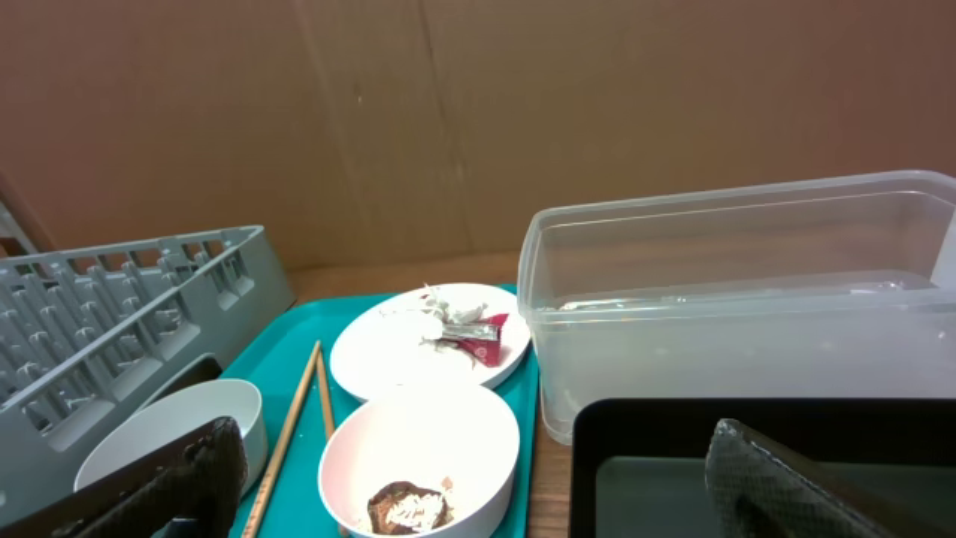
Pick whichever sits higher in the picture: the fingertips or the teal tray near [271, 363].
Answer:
The teal tray near [271, 363]
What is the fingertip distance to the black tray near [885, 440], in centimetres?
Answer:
About 28.7 cm
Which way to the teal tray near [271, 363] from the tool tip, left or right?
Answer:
Left
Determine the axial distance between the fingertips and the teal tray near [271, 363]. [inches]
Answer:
About 12.9 in
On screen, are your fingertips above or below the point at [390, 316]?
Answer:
Below
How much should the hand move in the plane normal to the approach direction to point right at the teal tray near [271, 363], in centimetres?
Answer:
Left by 20.6 cm, down by 22.0 cm
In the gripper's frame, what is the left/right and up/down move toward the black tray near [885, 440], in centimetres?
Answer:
Right by 22.4 cm, down by 12.4 cm
